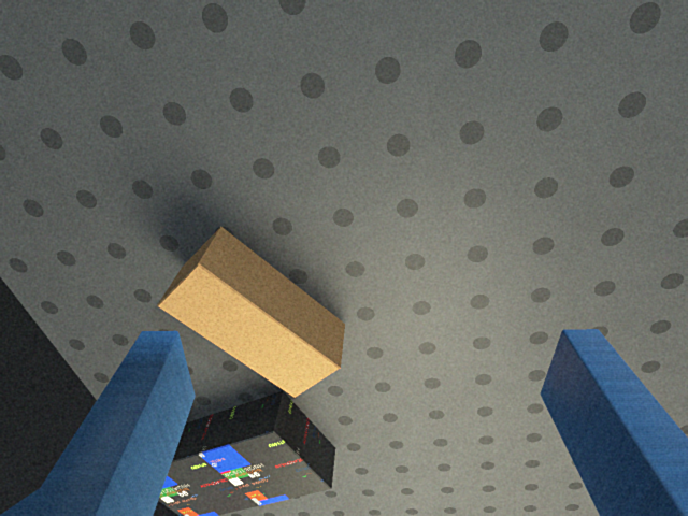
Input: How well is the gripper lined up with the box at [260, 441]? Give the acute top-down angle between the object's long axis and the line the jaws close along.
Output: ~30 degrees
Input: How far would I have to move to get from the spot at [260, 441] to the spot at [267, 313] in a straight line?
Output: ~0.12 metres
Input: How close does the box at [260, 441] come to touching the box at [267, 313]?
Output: ~0.04 metres
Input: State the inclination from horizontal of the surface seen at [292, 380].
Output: ~0 degrees
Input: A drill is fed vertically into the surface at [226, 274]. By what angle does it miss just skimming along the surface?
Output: ~0 degrees
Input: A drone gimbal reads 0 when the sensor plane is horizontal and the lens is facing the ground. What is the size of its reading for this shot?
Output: ~34 degrees
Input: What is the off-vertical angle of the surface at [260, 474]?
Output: ~90 degrees
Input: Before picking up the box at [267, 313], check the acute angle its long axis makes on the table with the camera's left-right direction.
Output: ~44 degrees
